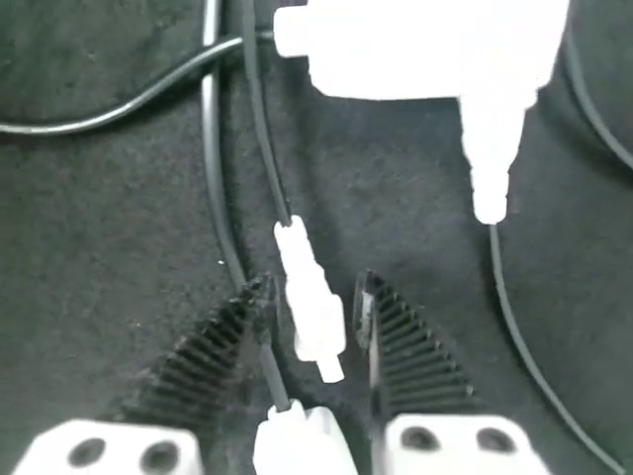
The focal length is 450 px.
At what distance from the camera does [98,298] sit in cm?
14.0

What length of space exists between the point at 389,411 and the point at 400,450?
0.011m

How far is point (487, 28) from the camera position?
9.4 cm

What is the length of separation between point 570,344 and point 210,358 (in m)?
0.128

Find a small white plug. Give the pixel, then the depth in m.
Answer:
(312,302), 0.121 m

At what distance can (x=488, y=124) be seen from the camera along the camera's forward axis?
10.8 cm

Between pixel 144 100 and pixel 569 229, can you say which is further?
pixel 569 229

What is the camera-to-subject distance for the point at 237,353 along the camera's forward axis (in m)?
0.099

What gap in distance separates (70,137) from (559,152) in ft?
0.455

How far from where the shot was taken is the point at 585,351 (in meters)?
0.159

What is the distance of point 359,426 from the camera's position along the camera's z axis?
0.164 m

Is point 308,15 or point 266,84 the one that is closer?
point 308,15

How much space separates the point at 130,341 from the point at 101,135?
0.218ft

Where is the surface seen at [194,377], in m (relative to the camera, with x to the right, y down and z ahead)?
(-0.024, 0.030, 0.092)

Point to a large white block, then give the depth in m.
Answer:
[415, 45], 0.097 m

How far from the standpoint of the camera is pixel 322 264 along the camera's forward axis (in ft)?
0.461

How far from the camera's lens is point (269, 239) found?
0.137m

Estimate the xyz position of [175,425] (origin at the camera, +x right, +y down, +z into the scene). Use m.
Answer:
(-0.024, 0.035, 0.081)

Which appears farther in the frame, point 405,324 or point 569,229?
point 569,229
